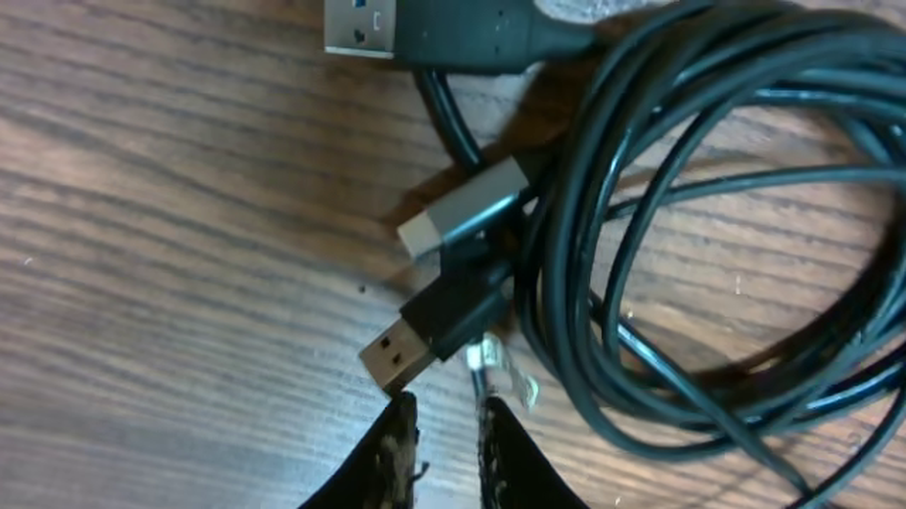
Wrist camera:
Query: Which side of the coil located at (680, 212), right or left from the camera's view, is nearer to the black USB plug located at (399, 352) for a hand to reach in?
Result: left
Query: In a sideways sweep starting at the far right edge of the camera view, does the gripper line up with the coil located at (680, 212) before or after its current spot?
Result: before
